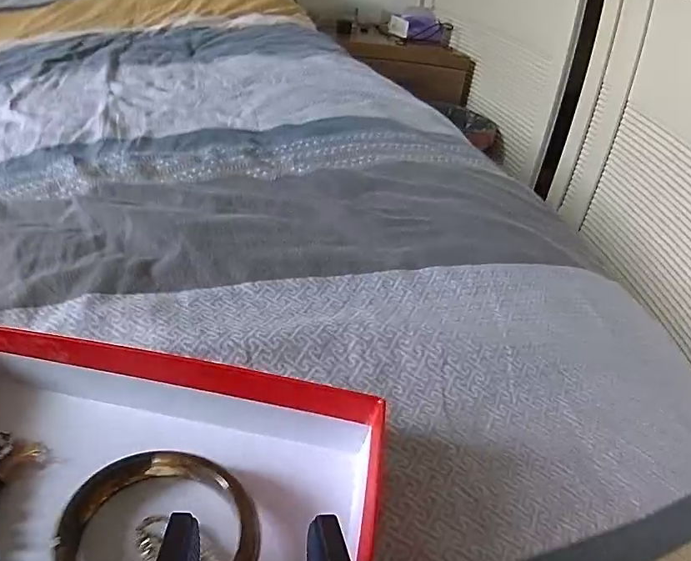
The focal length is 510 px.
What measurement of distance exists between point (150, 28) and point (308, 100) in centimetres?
63.0

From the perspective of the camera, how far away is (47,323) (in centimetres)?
23.3

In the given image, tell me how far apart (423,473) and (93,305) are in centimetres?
18.3

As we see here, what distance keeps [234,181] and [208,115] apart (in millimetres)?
171

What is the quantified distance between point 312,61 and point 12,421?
68.5 centimetres

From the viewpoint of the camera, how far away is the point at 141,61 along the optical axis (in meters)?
0.717

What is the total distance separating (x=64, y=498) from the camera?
164 millimetres

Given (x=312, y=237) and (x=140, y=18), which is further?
(x=140, y=18)

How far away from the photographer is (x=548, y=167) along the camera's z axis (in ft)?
4.270

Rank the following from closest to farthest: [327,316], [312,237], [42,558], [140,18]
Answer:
[42,558] → [327,316] → [312,237] → [140,18]

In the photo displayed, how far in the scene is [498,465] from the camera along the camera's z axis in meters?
0.212

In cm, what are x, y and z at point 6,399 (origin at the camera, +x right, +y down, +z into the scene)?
(-15.2, 4.8, 19.0)

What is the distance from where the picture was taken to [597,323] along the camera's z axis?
31.5 centimetres

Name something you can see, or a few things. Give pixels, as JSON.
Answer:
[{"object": "brown bangle", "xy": [158, 523]}]

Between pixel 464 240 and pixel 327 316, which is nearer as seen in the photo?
pixel 327 316

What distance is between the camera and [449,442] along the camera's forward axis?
0.216 metres

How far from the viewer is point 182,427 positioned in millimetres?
196

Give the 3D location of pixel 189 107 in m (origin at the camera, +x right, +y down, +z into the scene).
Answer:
(-0.163, -0.200, 0.535)
